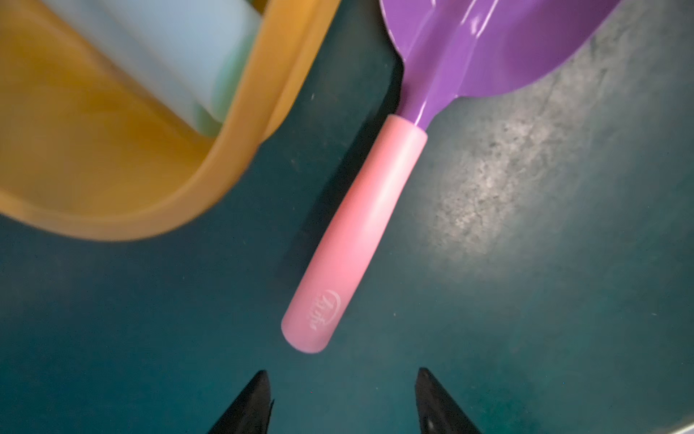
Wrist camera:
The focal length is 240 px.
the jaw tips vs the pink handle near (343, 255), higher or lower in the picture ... lower
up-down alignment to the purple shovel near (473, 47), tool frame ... up 0.102 m
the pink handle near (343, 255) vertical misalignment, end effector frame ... up 0.037 m
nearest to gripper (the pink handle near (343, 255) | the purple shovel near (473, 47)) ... pink handle
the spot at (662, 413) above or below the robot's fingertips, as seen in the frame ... below
